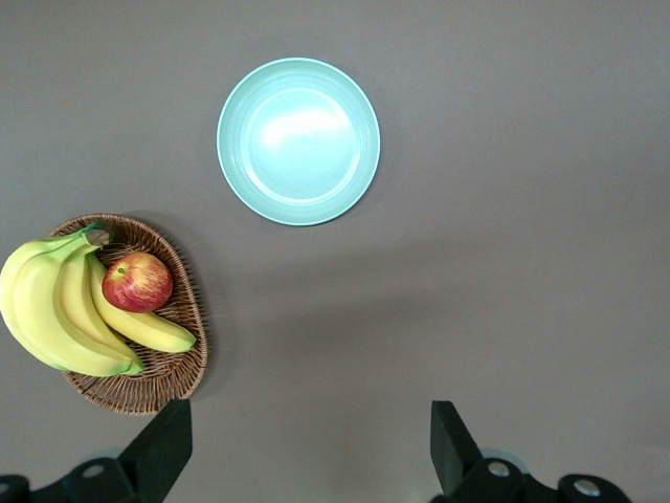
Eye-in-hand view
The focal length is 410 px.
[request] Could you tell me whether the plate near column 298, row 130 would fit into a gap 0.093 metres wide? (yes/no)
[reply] no
